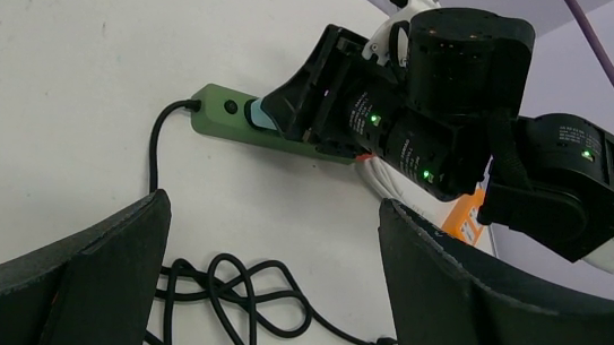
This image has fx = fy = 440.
In the left-right direction, how far is the green power strip located at 221,117 from the fingers (meters)?
About 0.069 m left, I think.
how far do I still have to push forward to be even with the green power strip located at 221,117
(Unit: meters)
It's 0.234 m.
